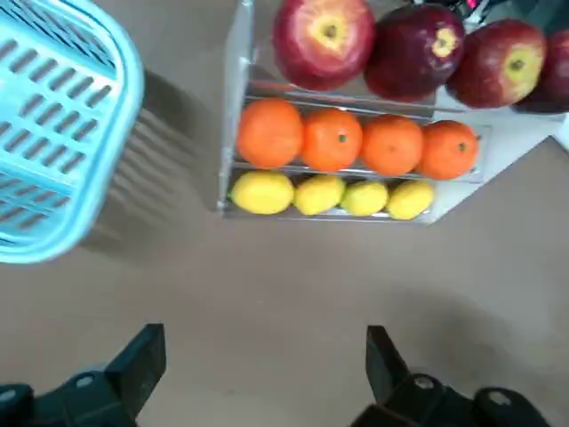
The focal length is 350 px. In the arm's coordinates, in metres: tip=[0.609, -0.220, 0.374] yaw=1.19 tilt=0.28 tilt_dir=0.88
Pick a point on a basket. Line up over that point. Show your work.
Basket: pixel (52, 132)
Where the gripper would land: (220, 207)
Offset right in the image ≈ -0.206 m
Offset up in the image ≈ 0.101 m
Image right, in the arm's axes = (cos(yaw), sin(yaw)) = (cos(1.19), sin(1.19)) = (0.372, 0.928)
Image up, in the arm's axes = (-sin(yaw), cos(yaw)) = (-0.928, 0.372)
Move = offset right × image right + offset up × image up = -0.206 × (0.372, 0.928) + 0.101 × (-0.928, 0.372) = (-0.170, -0.154) m
Target = tip + move = (0.609, -0.220) + (-0.170, -0.154) = (0.439, -0.374) m
Length of the move = √((-0.170)² + (-0.154)²) = 0.229 m
Lined up already (within 0.02 m)? 0.229 ≥ 0.02, so no
